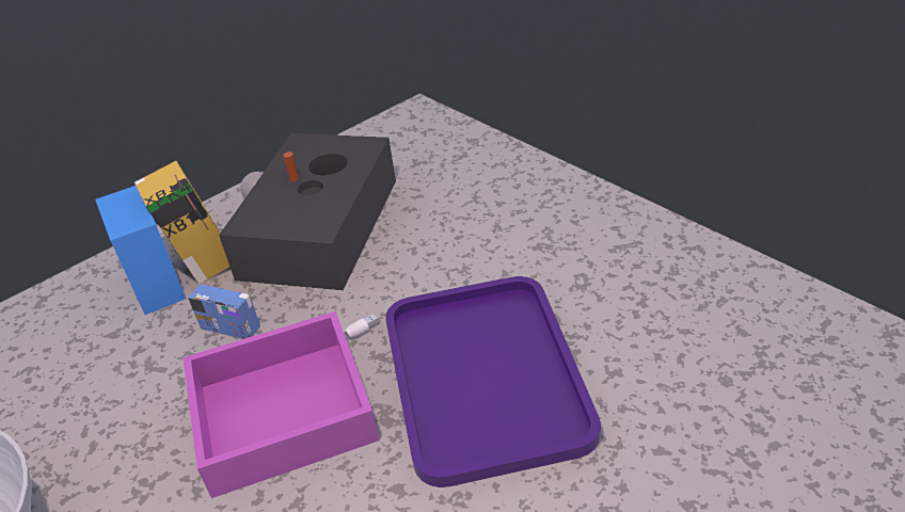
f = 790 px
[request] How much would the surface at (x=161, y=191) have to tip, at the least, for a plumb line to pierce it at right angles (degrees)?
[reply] 10 deg.
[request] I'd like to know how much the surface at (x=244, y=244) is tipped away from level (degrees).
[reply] 90 deg.
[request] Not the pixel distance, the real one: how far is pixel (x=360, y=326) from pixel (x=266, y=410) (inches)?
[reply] 4.6 in.
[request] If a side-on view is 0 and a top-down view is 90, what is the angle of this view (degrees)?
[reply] 39 deg.
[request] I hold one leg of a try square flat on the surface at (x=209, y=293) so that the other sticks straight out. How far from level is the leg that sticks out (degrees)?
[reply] 90 deg.
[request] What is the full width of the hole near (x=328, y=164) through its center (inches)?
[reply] 1.7 in.
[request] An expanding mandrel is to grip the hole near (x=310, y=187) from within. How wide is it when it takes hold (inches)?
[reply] 1.1 in.
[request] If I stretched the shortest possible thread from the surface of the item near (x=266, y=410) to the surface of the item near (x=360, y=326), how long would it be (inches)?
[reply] 0.2 in.
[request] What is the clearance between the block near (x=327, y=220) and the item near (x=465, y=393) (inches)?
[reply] 2.7 in.
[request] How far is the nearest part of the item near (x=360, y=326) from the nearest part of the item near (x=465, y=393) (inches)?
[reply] 0.3 in.
